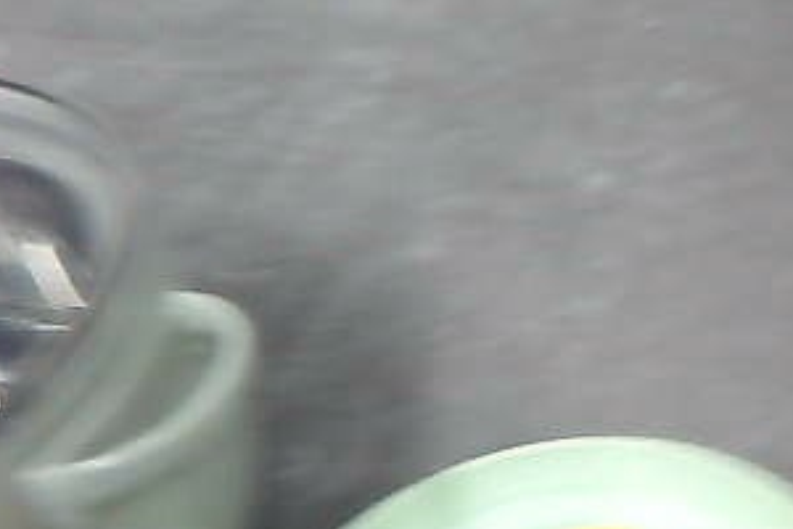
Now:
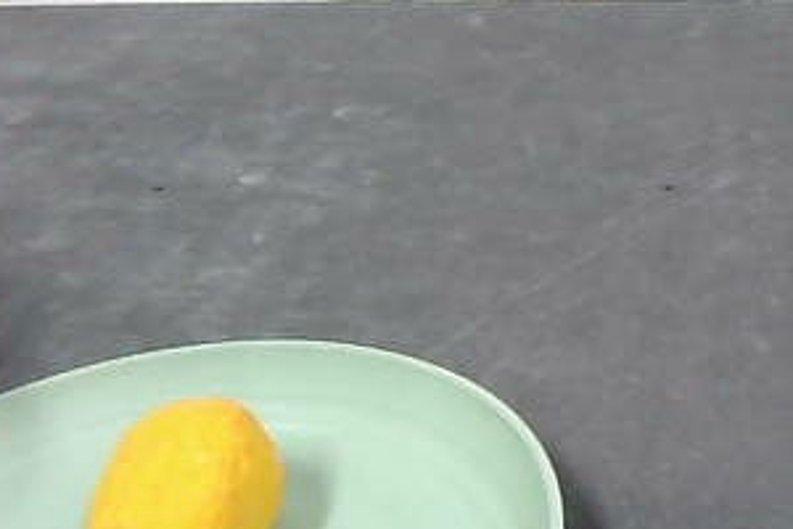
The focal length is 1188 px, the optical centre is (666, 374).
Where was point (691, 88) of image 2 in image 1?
out of view
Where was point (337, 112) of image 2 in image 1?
[669, 91]
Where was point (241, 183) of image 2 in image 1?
[590, 186]
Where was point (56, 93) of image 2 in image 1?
[411, 45]
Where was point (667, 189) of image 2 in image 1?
out of view
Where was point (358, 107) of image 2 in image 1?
[688, 84]
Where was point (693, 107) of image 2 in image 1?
out of view
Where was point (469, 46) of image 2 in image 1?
out of view
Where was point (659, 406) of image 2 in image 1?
out of view
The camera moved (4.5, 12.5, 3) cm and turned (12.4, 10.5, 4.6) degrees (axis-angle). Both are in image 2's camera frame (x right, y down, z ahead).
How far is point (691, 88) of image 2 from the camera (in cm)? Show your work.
In image 1: out of view, so can't triangulate
Depth ~ 61.4 cm
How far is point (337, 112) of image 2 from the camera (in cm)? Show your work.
In image 1: (669, 91)
Lens distortion: small
Without the rotation = (669, 91) rotated by (-12.4, -10.5, -4.6) degrees = (439, 361)
Disparity in y = 361 - 112 = 249 px
Pixels from centre = 361 - 374 = -13 px
Depth = (focal length * move down - pixels from centre * move ahead) / disparity = (1188 * 12.5 - (-13) * 3) / 249 = (14850 - (-39)) / 249 = 14889 / 249 = 59.8 cm
